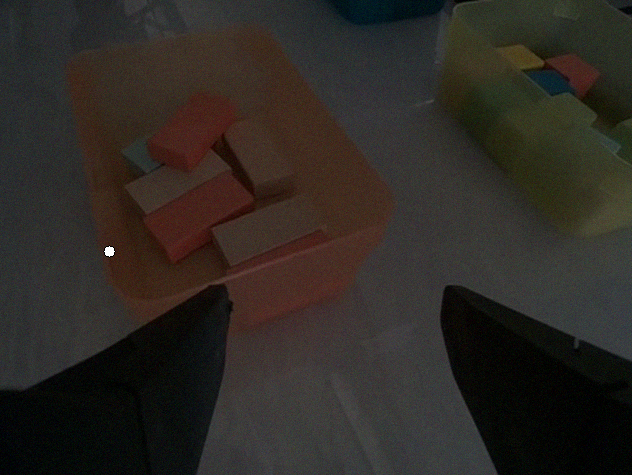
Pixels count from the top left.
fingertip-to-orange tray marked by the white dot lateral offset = left: 8.4 cm
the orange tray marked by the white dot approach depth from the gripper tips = 6.5 cm
